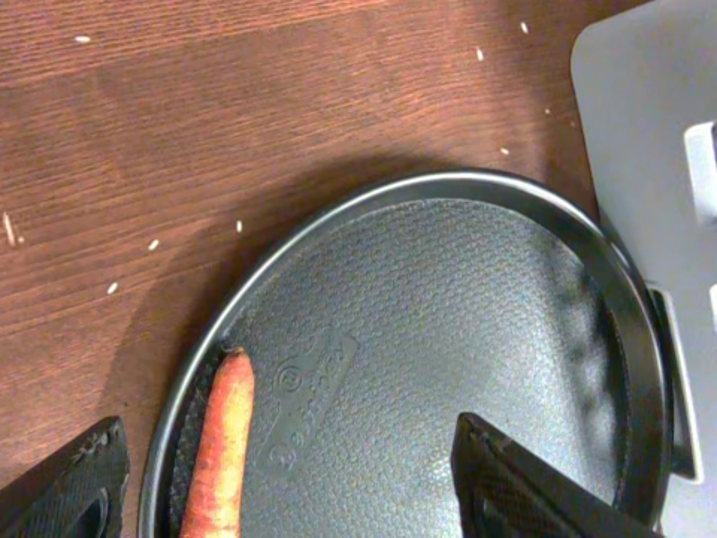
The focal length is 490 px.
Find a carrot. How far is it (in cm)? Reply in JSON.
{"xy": [221, 449], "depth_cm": 22.6}
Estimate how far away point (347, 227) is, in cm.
26.8
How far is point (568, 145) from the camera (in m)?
0.32
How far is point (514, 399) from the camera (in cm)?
31.5
